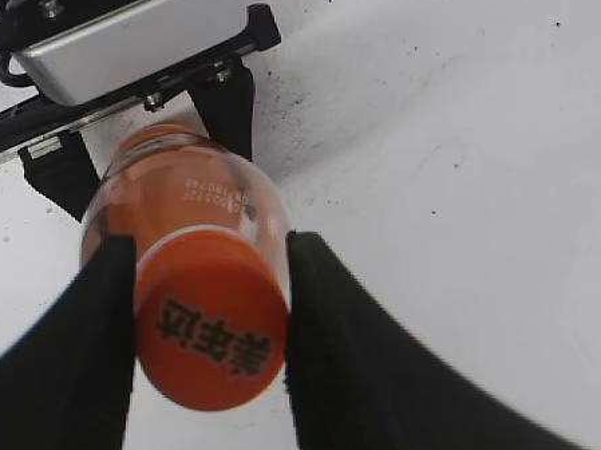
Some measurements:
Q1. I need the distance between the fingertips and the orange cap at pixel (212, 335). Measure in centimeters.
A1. 1.2 centimetres

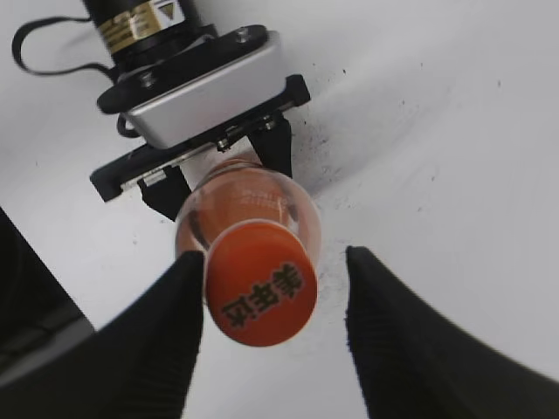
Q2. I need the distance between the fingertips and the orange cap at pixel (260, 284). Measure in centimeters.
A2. 1.2 centimetres

